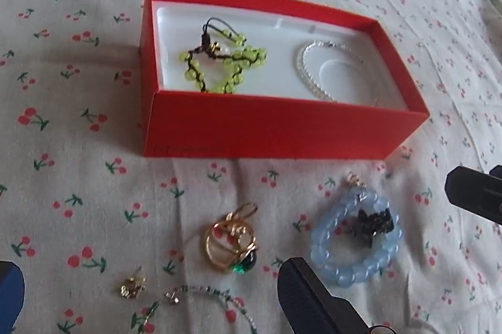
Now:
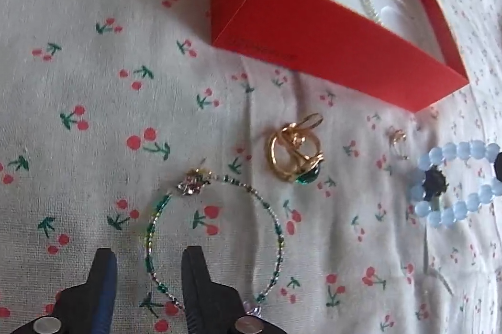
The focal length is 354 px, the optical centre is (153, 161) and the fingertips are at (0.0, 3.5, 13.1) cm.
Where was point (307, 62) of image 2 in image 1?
[243, 150]
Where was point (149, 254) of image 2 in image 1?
out of view
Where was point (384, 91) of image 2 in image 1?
[336, 152]
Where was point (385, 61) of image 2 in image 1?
[324, 128]
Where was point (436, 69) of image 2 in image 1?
[385, 117]
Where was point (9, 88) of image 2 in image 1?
out of view
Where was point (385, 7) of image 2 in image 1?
[326, 62]
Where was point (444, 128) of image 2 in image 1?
[423, 163]
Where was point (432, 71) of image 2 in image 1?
[382, 121]
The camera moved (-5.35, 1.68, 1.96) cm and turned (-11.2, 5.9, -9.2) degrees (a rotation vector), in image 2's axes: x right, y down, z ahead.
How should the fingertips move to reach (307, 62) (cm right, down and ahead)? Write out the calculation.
Same point in image 1: (243, 150)
Lens distortion: too large to triangulate
Depth by eye ≈ 17.9 cm
Right of the camera ≈ 8.6 cm
Down from the camera ≈ -5.5 cm
From the fingertips = (right, down, depth) - fingertips = (8.6, -5.5, 17.9) - (0.0, 3.5, 13.1) = (8.6, -9.0, 4.8) cm
Between the fingers? no
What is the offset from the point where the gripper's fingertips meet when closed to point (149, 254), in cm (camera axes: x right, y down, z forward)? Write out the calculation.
Same point in image 1: out of view, so can't triangulate
Depth by eye ≈ 13.6 cm
Right of the camera = (x - centre x) × depth / focal length = (149 - 153) × 13.6 / 354 = -0.2 cm
Down from the camera = (y - centre y) × depth / focal length = (254 - 161) × 13.6 / 354 = 3.6 cm
From the fingertips = (right, down, depth) - fingertips = (-0.2, 3.6, 13.6) - (0.0, 3.5, 13.1) = (-0.2, 0.1, 0.5) cm
Between the fingers? yes
